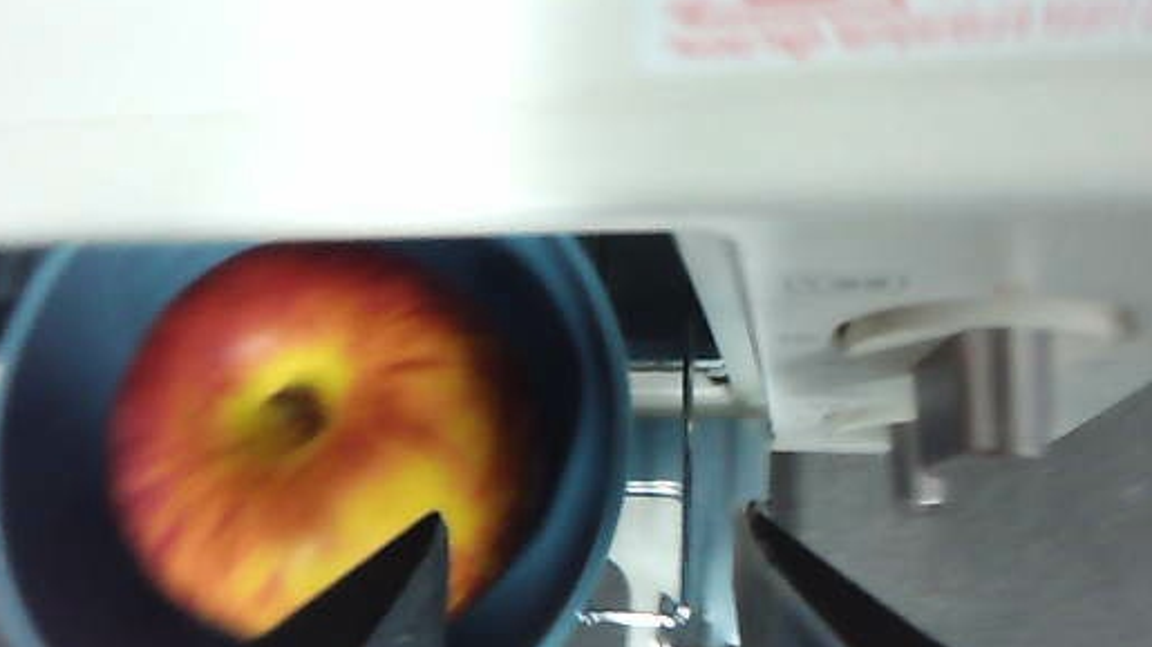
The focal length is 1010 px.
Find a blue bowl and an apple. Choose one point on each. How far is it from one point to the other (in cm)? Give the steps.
Blue bowl: at (101, 643), depth ~ 17.6 cm
Apple: at (320, 397), depth ~ 15.8 cm
Gap in the image plane ~ 6.1 cm
Depth gap = 17.6 - 15.8 = 1.8 cm
Total distance = sqrt(gap in the image plane**2 + depth gap**2) = sqrt(6.1**2 + 1.8**2) = 6.4 cm
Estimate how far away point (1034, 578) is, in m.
0.271
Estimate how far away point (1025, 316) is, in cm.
12.0
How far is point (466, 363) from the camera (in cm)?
15.9
